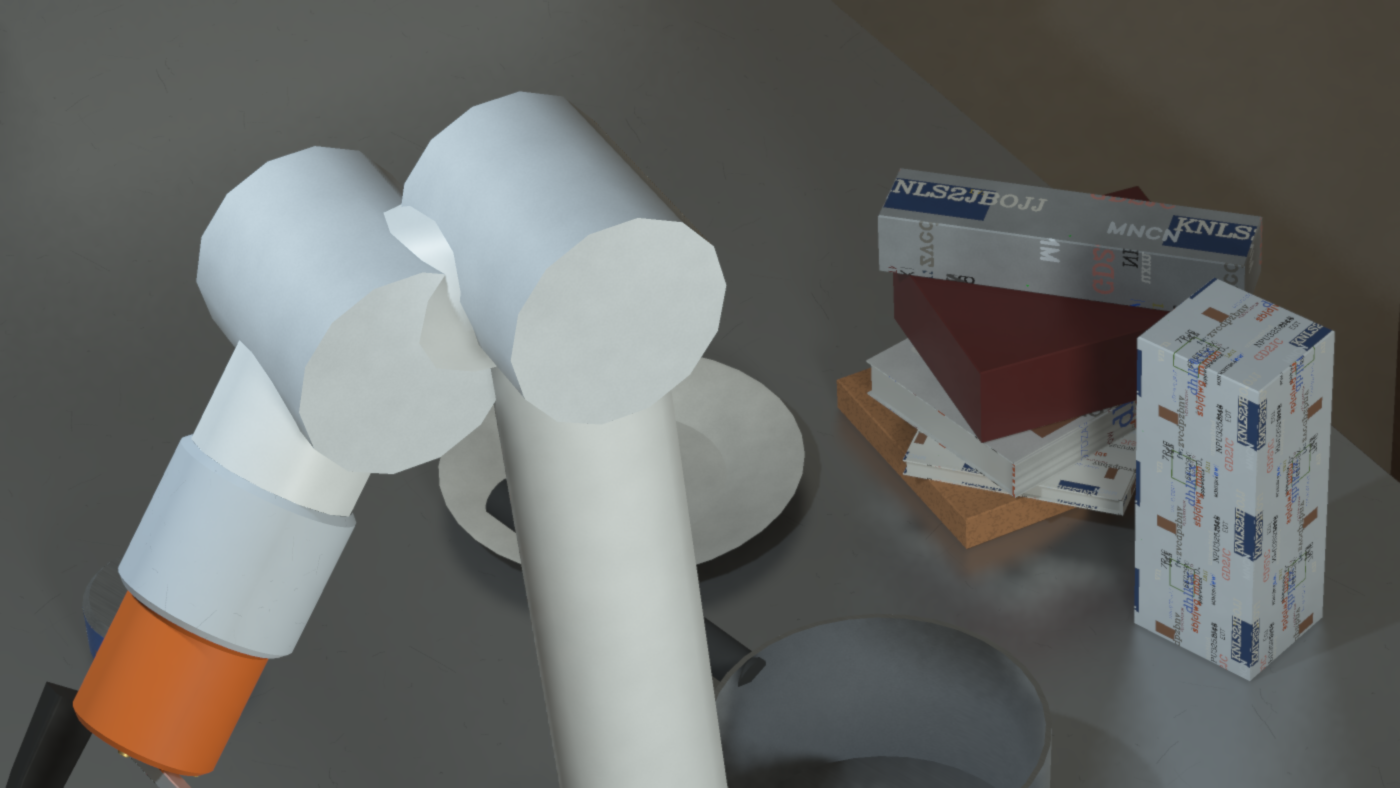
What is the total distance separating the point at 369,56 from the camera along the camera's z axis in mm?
2925

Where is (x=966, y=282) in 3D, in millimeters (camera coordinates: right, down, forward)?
(145, -61, 2534)

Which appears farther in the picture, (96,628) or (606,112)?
(606,112)

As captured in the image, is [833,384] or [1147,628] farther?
[833,384]

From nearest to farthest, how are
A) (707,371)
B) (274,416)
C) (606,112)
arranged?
1. (274,416)
2. (707,371)
3. (606,112)

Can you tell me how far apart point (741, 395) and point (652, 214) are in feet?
3.119

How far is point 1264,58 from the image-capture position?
4.539m

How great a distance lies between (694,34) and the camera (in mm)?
2927

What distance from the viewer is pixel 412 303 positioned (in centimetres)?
169.3

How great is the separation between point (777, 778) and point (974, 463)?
0.245 metres

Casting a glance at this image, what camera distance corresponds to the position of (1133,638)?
2.453 m

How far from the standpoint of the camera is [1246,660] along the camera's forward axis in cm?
241.5

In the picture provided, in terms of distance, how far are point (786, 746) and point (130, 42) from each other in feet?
2.687

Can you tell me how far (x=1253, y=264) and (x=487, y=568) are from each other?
0.444 m

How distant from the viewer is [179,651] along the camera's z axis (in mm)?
1732

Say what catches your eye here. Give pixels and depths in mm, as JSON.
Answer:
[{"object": "box", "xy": [1063, 241], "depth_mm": 2498}]

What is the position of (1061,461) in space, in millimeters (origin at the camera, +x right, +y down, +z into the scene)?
(195, 36, 2512)

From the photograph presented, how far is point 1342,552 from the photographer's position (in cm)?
250.0
